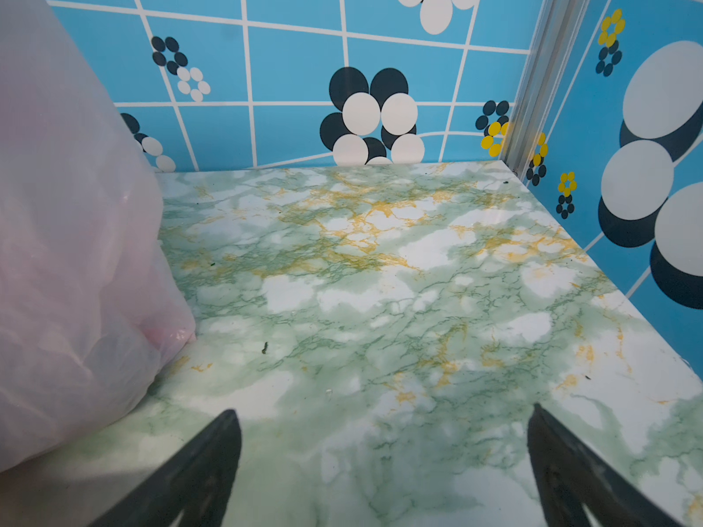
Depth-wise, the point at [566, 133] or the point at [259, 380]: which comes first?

The point at [259, 380]

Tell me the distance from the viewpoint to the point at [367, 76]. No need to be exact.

About 39 centimetres

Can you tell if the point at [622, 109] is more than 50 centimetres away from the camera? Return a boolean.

False

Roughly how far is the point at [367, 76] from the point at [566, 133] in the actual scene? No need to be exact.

About 28 centimetres

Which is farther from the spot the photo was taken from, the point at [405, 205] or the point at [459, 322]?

The point at [405, 205]

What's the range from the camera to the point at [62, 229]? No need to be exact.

About 13 centimetres

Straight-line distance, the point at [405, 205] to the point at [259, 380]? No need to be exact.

About 24 centimetres

